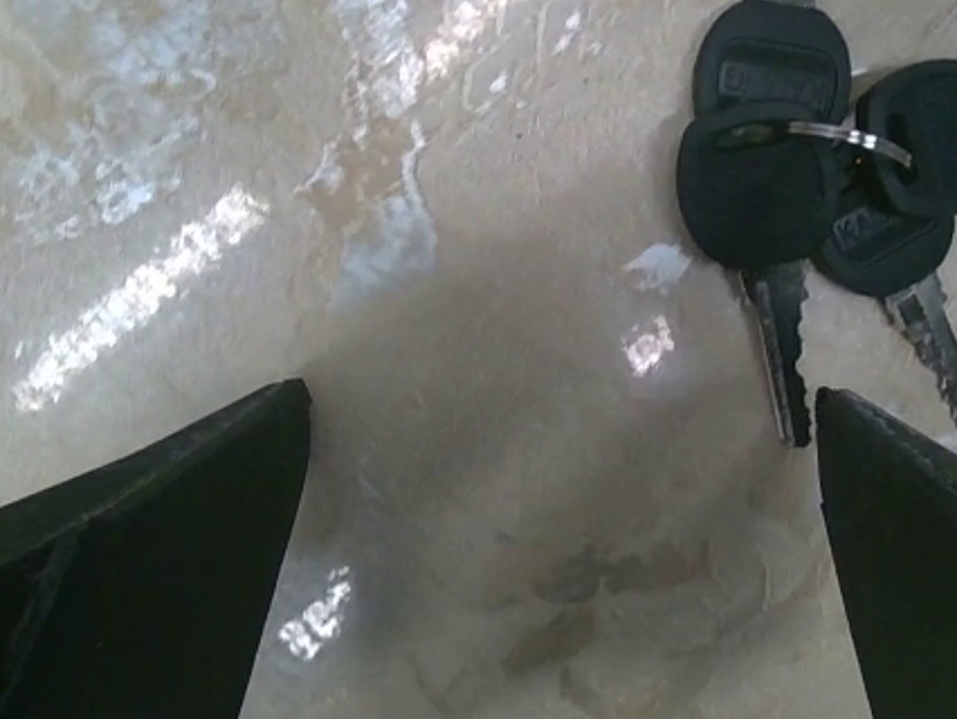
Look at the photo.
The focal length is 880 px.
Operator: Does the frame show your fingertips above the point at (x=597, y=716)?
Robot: yes
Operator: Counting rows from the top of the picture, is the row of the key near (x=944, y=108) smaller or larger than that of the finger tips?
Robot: smaller
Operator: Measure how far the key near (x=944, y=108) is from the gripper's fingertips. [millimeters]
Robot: 83
